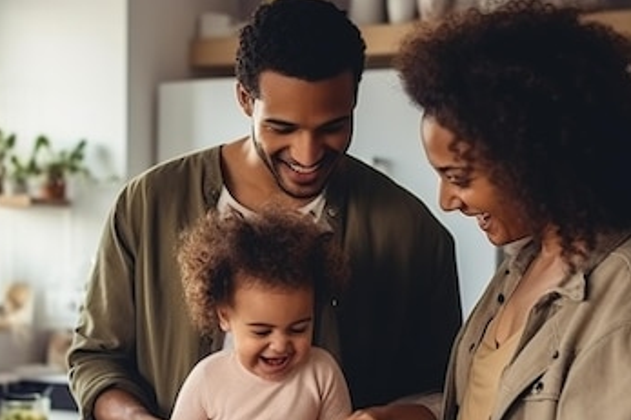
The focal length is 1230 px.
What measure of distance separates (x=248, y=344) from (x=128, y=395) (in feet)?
0.63

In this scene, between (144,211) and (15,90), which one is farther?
(15,90)

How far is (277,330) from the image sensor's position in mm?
1784

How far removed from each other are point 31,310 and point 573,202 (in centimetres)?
279

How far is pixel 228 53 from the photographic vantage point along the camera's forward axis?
4.10 metres

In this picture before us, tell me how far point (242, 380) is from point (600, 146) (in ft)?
2.26

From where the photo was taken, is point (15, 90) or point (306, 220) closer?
point (306, 220)

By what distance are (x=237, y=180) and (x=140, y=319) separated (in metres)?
0.26

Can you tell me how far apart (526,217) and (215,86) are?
258cm

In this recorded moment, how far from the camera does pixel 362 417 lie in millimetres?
1557

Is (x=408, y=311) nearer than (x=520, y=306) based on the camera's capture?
No

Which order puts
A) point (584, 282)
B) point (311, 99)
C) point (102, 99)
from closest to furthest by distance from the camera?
point (584, 282) → point (311, 99) → point (102, 99)

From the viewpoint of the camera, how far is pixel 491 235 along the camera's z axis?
59.7 inches

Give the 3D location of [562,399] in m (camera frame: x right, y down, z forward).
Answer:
(0.27, 0.21, 1.36)

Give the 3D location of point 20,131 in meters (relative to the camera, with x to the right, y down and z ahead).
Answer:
(-0.96, -0.26, 4.02)

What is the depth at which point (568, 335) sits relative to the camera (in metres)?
1.40

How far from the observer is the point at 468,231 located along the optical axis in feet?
11.7

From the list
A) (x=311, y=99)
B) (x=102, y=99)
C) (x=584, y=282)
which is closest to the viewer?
(x=584, y=282)

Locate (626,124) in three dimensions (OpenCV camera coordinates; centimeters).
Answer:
(36, -10, 143)

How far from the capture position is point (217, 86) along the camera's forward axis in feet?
12.9

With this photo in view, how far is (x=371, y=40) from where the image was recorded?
3.90 meters

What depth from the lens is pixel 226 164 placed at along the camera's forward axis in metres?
1.92

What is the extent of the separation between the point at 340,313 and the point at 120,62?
2181 mm
